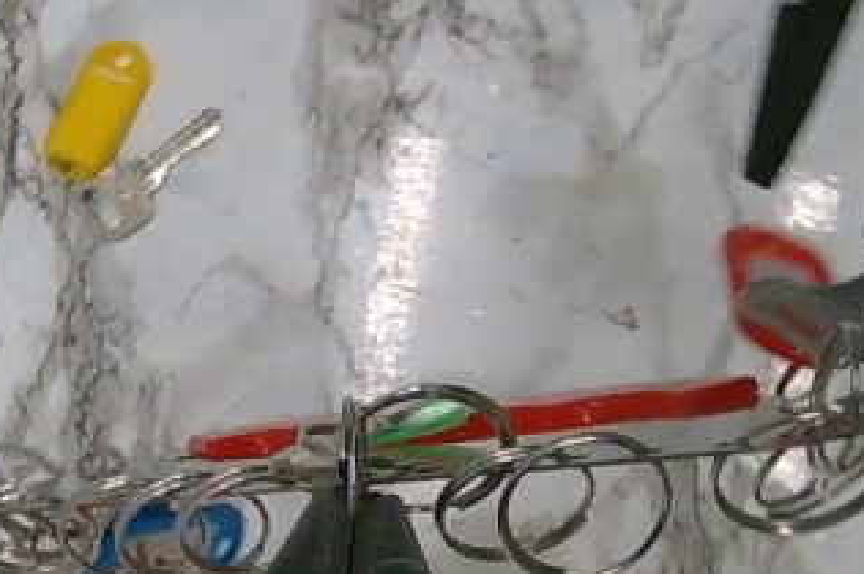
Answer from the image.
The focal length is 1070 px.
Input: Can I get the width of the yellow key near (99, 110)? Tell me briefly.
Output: The physical width of the yellow key near (99, 110) comes out to 2.2 cm.
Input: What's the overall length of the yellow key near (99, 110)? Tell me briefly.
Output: Physically, the yellow key near (99, 110) is about 4.9 cm in length.
